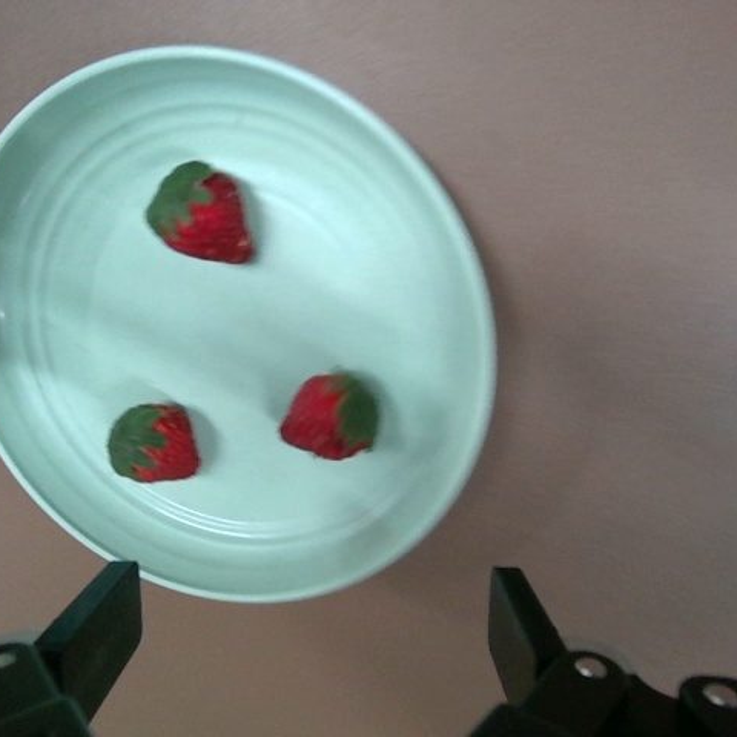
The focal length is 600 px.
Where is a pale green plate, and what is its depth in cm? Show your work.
Position in the image: (449, 260)
Edge pixels: (16, 117), (429, 531)
Apparent size = √((429 - 16)² + (531 - 117)²) = 585 px
Real size ≈ 19.6 cm
Depth = focal length × real size / apparent size = 600 × 19.6 / 585 = 20.1 cm
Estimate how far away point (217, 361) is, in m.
0.233
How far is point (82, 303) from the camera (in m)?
0.234
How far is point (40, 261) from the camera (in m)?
0.226
